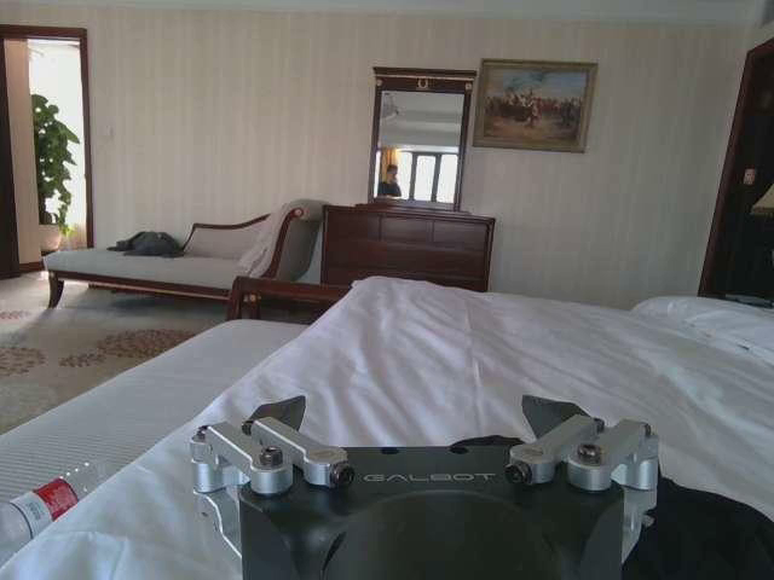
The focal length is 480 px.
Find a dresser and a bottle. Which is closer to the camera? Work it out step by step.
Dresser: at (369, 241), depth: about 326.7 cm
Bottle: at (26, 516), depth: about 57.0 cm
Comparison: 57.0 < 326.7
Answer: bottle
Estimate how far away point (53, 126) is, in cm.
439.7
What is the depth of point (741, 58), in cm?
321.4
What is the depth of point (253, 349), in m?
1.428
